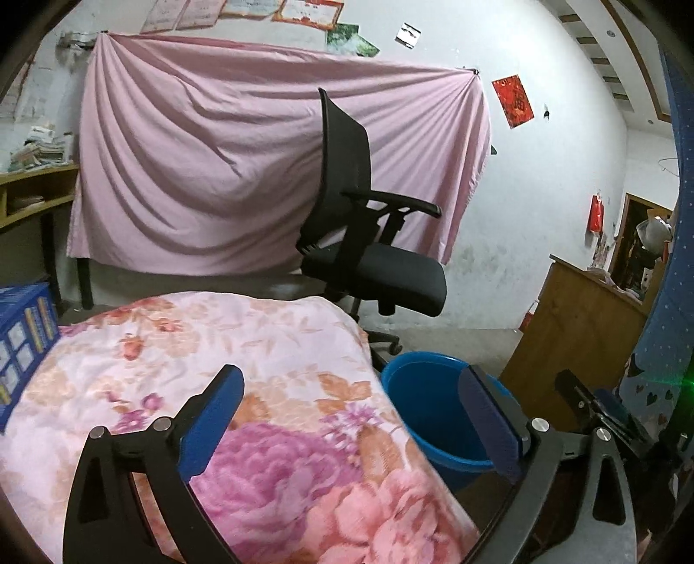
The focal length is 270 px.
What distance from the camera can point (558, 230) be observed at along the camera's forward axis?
1.63 m

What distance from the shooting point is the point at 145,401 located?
175 millimetres

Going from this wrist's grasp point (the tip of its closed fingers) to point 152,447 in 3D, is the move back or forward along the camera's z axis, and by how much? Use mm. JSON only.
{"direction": "back", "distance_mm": 80}

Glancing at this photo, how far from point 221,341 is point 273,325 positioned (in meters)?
0.07

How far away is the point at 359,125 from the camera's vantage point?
2.912 feet

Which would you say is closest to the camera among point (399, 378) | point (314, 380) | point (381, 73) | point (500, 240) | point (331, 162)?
point (314, 380)

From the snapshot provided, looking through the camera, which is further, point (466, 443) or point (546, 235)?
point (546, 235)

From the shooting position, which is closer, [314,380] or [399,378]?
[314,380]

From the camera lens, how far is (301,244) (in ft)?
2.88

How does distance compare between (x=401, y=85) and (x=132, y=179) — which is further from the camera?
(x=401, y=85)

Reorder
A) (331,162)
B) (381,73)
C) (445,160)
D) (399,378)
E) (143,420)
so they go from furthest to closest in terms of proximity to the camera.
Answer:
(445,160) > (381,73) > (331,162) > (399,378) > (143,420)

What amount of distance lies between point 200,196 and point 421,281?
33.26 inches

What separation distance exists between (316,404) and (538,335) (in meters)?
0.76

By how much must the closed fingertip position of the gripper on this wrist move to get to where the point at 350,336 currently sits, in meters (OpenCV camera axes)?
(0.003, 0.023, 0.230)

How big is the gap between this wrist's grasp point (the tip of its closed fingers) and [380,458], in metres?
0.12

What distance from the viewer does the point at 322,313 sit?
0.38 metres

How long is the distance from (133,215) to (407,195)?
118.8 cm

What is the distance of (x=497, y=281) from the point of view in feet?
5.29

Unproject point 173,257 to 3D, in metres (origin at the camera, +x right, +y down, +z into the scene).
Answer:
(-0.703, -0.146, 0.897)

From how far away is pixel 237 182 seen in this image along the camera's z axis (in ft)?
2.90

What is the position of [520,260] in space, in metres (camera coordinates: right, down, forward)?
(1.228, -0.237, 1.605)

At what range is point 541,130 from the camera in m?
1.21

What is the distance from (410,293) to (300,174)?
2.129 ft

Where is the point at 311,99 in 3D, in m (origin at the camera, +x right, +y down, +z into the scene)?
(-0.144, -0.761, 0.836)

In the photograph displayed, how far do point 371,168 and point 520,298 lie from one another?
62.33 inches

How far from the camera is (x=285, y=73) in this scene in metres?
0.74

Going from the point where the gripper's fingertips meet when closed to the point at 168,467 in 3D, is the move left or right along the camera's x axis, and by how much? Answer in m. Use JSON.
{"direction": "left", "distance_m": 0.046}
